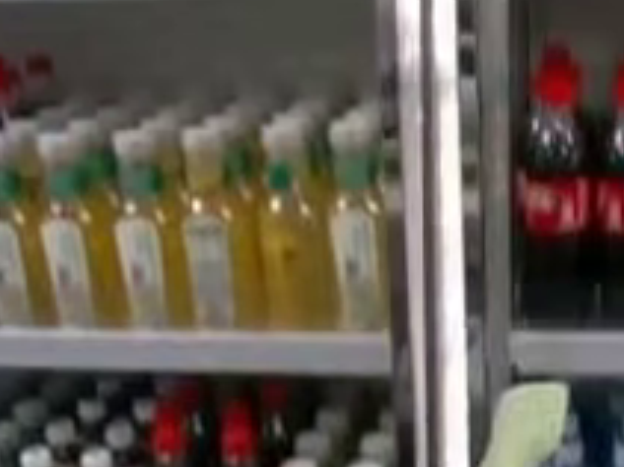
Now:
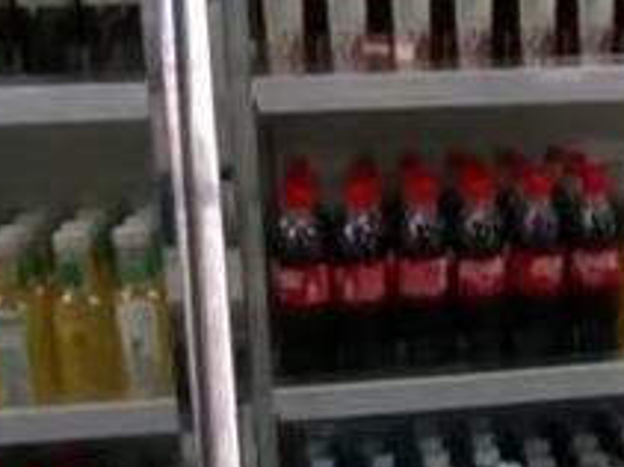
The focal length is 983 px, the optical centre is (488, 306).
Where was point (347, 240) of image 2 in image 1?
[615, 151]
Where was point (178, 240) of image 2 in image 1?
[403, 142]
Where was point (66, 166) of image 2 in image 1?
[292, 49]
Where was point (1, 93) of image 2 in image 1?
out of view
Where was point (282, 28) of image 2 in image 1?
out of view
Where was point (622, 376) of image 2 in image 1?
out of view
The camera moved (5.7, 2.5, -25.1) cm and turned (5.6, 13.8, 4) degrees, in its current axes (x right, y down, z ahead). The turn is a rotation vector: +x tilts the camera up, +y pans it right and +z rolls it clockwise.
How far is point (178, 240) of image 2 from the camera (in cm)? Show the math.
In image 1: (403, 142)
Lens distortion: small
With the camera's turn undone = (403, 142) rotated by (-5.6, -13.8, -4) degrees = (148, 249)
Shift in x = 148 − 178 = -30 px
Pixels from centre = 148 − 488 = -340 px
Depth = (focal length × move right − pixels from centre × move ahead) ÷ shift = (983 × 5.7 − (-340) × (-25.1)) ÷ (-30) = (5603.1 − 8534) ÷ (-30) = -2930.9 ÷ (-30) = 97.7 cm
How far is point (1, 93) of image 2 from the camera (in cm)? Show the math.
In image 1: out of view, so can't triangulate
Depth ≈ 105.0 cm
